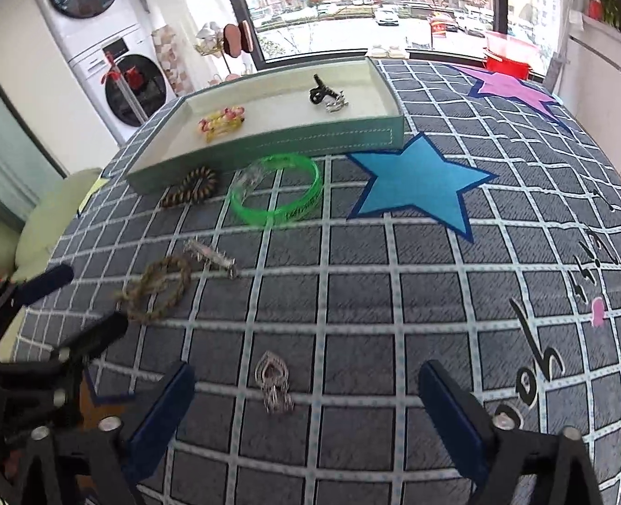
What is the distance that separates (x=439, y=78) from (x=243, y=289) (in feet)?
1.33

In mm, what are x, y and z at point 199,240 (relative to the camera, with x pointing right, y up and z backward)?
(-89, 11, -216)

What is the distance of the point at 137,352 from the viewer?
16.6 cm

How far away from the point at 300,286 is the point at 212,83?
1.91 metres

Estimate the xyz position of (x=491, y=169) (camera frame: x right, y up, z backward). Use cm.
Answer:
(15.8, 7.8, -20.6)

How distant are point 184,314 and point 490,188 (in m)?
0.25

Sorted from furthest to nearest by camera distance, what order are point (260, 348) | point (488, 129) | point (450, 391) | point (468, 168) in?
1. point (488, 129)
2. point (468, 168)
3. point (260, 348)
4. point (450, 391)

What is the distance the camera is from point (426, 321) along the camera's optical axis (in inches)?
5.70

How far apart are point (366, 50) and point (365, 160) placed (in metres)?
1.92

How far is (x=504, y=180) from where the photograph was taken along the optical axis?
197 mm

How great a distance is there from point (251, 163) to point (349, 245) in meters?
0.13

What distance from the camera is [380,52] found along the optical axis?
142.5 cm

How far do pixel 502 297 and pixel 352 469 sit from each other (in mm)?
129

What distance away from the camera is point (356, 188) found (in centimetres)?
21.5

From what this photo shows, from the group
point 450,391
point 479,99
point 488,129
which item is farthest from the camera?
point 479,99

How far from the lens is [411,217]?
18.9cm

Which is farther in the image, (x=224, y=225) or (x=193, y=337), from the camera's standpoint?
(x=224, y=225)

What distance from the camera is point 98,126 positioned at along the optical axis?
82.3 cm

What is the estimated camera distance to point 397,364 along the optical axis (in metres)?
0.13

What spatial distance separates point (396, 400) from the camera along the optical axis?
0.405 ft

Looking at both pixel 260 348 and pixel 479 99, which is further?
pixel 479 99

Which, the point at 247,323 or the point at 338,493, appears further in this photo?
the point at 247,323

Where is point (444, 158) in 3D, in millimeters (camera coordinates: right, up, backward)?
(117, 86, -222)
